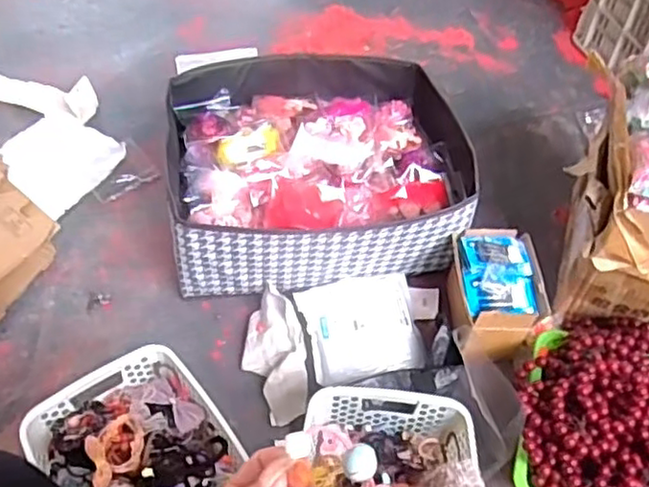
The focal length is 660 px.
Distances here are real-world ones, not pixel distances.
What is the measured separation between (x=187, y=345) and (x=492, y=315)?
412 mm

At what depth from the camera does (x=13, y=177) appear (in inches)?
44.00

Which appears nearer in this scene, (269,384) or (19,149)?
(269,384)

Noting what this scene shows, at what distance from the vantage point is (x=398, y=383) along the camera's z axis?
832mm

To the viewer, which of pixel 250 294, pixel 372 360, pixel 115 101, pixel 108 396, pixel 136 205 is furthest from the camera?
pixel 115 101

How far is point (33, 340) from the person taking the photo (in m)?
0.925

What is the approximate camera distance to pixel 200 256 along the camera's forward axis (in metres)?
0.868

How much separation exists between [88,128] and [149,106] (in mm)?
113

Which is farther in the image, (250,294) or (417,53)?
(417,53)

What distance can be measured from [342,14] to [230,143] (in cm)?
62.0

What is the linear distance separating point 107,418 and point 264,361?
0.218 m

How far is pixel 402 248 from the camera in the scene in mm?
912

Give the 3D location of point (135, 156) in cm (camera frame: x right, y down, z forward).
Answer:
(-32.4, -14.9, 114.0)

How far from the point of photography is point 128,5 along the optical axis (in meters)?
1.490

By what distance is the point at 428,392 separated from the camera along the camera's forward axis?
83.0 cm

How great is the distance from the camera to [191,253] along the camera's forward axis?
2.836ft

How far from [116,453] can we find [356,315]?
0.355 metres

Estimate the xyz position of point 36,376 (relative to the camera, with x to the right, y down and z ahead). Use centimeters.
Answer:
(-38.5, 17.8, 88.8)

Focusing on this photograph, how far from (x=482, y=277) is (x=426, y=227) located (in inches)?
3.86

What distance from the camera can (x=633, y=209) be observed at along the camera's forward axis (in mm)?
773

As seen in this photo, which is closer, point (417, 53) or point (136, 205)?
point (136, 205)

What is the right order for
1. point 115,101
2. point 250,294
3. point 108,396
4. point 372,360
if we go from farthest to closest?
point 115,101, point 250,294, point 372,360, point 108,396

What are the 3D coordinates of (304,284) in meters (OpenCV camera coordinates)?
(-0.029, 0.059, 0.959)
